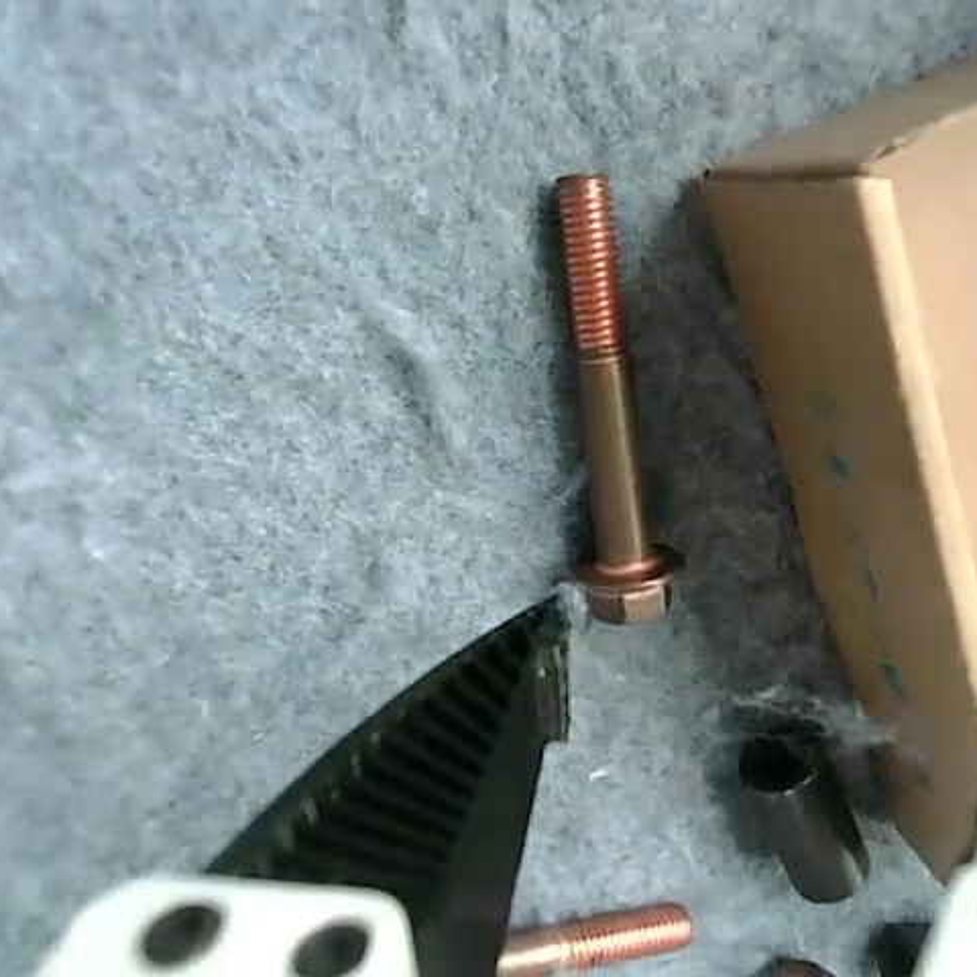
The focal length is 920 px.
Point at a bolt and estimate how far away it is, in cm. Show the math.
Position in the image: (609, 408)
Edges: (606, 177), (633, 622)
Span in pixels = sqrt((633 - 606)^2 + (622 - 177)^2) = 446 px
True span: about 7.4 cm
Depth = focal length * true span / span in pixels = 920 * 7.4 / 446 = 15.3 cm
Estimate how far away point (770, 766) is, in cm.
18.6
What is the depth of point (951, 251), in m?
0.171
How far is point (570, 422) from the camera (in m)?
0.162
